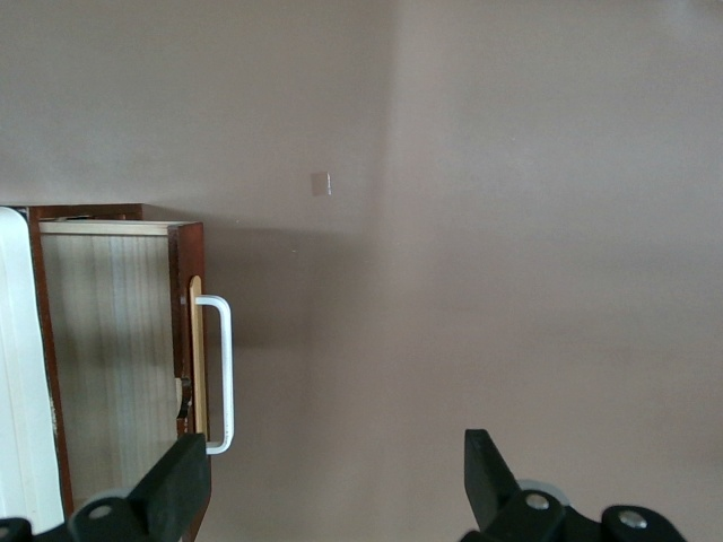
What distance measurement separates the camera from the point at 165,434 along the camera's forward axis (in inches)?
18.01

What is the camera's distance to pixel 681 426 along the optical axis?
65.2cm

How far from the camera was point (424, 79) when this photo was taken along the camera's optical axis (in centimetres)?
54.2

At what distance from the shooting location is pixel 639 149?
570mm

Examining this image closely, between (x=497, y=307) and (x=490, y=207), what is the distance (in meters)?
0.14

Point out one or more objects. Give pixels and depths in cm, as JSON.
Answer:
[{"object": "drawer", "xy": [107, 360], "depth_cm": 43.7}]

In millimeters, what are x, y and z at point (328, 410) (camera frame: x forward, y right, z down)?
(622, -52, 189)

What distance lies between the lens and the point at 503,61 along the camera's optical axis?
0.54 meters

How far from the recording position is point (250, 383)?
2.000 ft

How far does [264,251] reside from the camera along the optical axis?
0.57 metres

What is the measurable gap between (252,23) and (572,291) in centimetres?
53.9

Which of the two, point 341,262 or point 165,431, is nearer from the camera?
point 165,431

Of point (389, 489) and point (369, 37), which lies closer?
point (369, 37)

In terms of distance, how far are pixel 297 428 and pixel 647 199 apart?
575 millimetres

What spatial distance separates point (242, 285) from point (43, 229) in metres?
0.24

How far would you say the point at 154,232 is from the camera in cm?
40.8

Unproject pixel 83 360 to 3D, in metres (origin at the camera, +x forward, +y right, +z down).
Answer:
(0.433, -0.280, 0.083)

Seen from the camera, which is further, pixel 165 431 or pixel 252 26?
pixel 252 26
